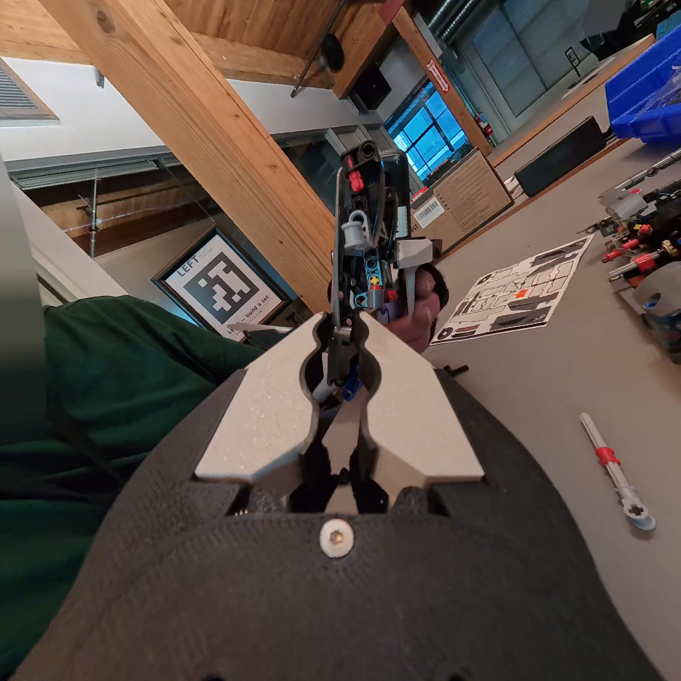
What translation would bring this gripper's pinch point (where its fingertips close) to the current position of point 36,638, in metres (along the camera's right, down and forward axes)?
(-0.224, 0.234, 0.058)

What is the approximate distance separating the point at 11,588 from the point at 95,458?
0.323 feet

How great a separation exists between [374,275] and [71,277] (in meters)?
2.011

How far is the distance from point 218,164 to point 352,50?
5.094 m

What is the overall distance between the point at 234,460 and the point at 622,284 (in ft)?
0.946

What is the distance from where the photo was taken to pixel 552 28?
173.78 inches

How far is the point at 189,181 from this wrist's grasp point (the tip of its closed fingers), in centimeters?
344.3

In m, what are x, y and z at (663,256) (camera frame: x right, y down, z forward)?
(0.223, -0.058, 0.198)

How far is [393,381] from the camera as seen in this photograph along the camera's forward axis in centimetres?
9.0

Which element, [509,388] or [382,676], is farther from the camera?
[509,388]

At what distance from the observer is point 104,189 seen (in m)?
2.357

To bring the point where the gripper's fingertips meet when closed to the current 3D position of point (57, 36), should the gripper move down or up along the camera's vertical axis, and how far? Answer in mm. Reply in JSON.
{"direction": "up", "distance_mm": 1964}

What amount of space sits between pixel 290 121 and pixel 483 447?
172.69 inches

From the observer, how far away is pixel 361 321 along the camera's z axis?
121 mm

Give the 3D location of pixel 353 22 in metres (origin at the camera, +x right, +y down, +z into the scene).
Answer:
(0.185, -4.410, 3.967)

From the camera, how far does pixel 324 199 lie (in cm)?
433.4

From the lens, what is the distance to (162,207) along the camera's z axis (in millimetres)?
2982

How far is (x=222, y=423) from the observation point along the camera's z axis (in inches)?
2.94

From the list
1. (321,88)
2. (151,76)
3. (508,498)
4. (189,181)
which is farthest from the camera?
(321,88)

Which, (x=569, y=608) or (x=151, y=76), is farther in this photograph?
(x=151, y=76)

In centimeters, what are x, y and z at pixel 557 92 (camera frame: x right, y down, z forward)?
(355.9, -406.4, 468.1)

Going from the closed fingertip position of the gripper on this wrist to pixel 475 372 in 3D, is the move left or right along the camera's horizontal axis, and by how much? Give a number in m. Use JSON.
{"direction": "right", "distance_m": 0.129}

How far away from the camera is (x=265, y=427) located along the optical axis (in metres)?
0.074

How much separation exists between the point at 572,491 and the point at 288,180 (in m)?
0.846

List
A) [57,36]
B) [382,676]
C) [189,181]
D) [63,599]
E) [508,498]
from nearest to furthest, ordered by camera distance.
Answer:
[382,676]
[508,498]
[63,599]
[57,36]
[189,181]

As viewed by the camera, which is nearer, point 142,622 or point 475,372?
point 142,622

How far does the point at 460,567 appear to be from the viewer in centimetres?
4.6
